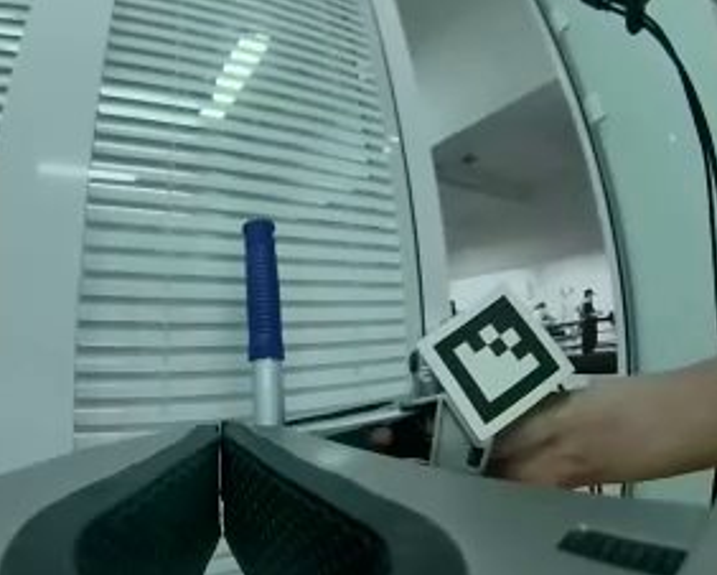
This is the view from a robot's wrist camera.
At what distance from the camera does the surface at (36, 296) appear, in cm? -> 24.6 centimeters
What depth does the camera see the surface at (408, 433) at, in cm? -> 25.6 centimeters
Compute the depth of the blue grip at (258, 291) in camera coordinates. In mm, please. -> 325 millimeters
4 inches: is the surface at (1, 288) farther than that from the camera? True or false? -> true
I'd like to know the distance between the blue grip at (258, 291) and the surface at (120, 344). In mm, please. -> 137 millimeters
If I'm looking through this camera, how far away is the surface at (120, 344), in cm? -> 29.9 centimeters
